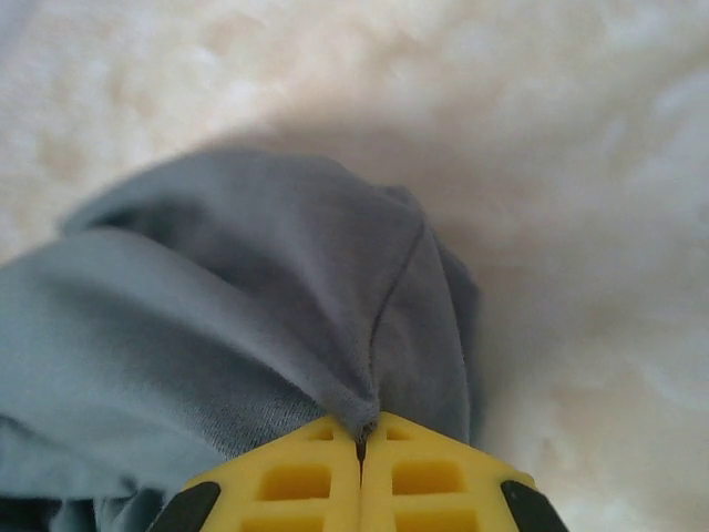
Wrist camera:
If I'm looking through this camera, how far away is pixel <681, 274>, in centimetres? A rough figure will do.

Pixel <681, 274> sits 13 cm from the camera.

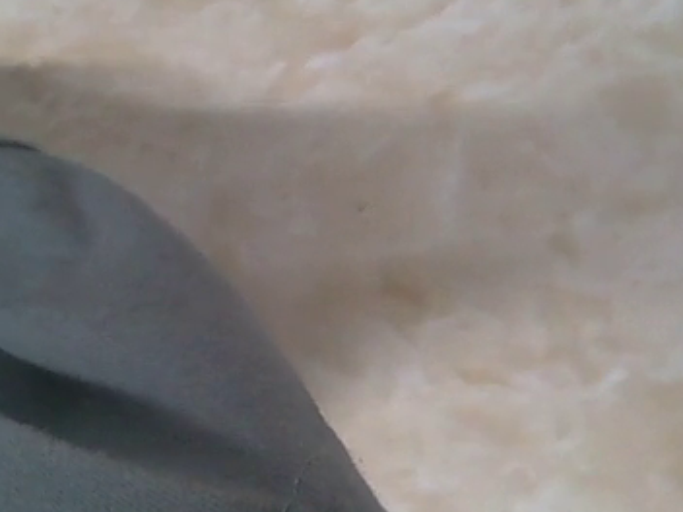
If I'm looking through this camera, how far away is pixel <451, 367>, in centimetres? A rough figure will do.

Pixel <451, 367> sits 30 cm from the camera.

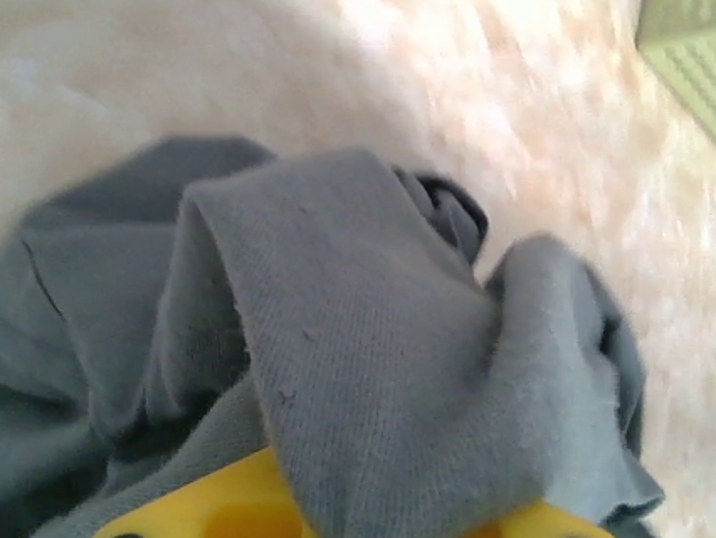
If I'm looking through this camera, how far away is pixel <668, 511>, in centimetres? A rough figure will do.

Pixel <668, 511> sits 54 cm from the camera.

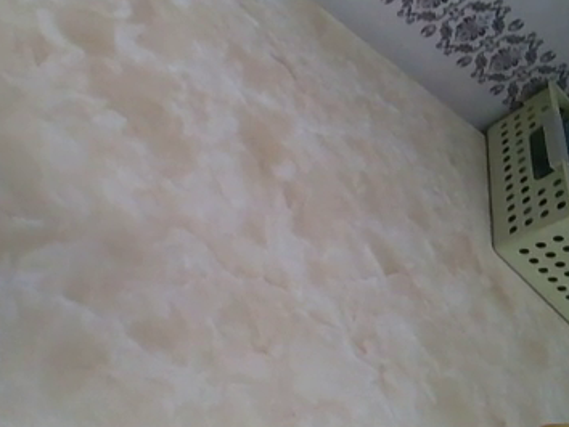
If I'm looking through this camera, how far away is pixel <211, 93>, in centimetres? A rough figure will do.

Pixel <211, 93> sits 40 cm from the camera.

